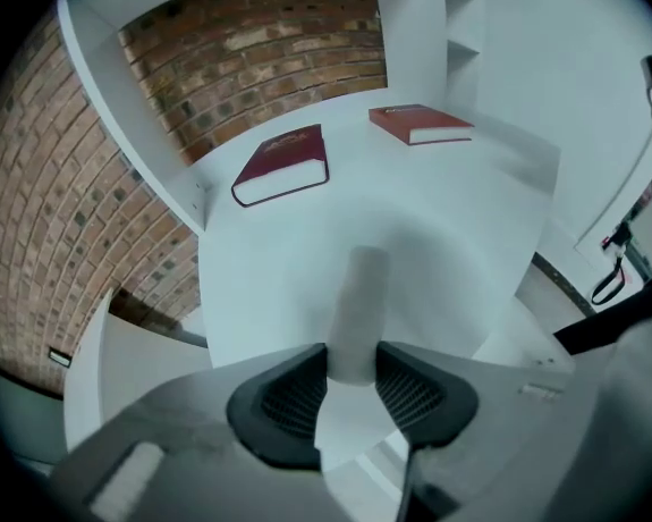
Given the point at (x=287, y=204) and the point at (x=367, y=211), return the one farther from the camera.
the point at (x=287, y=204)
How long would a straight line from the point at (x=287, y=204) to the point at (x=367, y=211) be (centimeters)?
12.0 centimeters
how far away is the point at (x=294, y=363) from the point at (x=209, y=339)
Answer in centimeters.
14.1 centimeters
At what distance from the camera does the point at (x=294, y=363) appear (centimeters)?
7.6 centimeters
Need to know the nearer one: the point at (x=209, y=339) or the point at (x=480, y=131).
the point at (x=209, y=339)
Estimate how far from the lens the point at (x=395, y=131) is. Answer in centimeters.
29.4 centimeters
Tell me the distance between the point at (x=211, y=194) and the point at (x=395, y=131). Answer in centimeters.
44.3 centimeters
